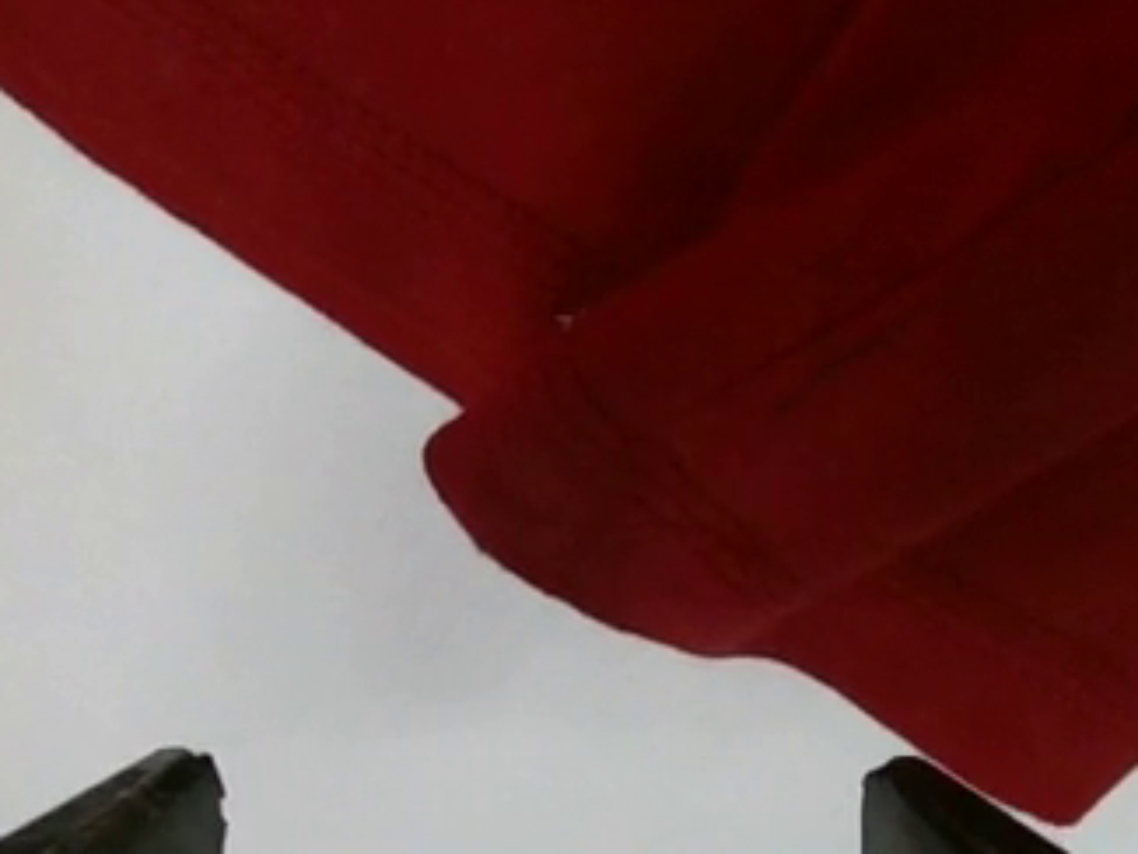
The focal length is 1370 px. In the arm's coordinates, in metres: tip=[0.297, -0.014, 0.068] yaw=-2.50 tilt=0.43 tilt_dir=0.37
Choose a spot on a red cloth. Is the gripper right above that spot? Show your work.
Red cloth: pixel (964, 204)
Going straight down, the gripper lands at: (621, 609)
Gap right in the picture ≈ 0.030 m
Gap up in the picture ≈ 0.056 m
Picture right, in the arm's axes = (cos(yaw), sin(yaw)) = (cos(-2.50), sin(-2.50)) = (-0.801, -0.598)
Picture up, in the arm's axes = (-sin(yaw), cos(yaw)) = (0.598, -0.801)
Move = gap right × picture right + gap up × picture up = 0.030 × (-0.801, -0.598) + 0.056 × (0.598, -0.801) = (0.009, -0.063) m
Target = tip + move = (0.297, -0.014) + (0.009, -0.063) = (0.306, -0.077) m
Distance to move = √(0.009² + (-0.063)²) = 0.064 m
Lined up (within 0.02 m)? 0.064 ≥ 0.02, so no
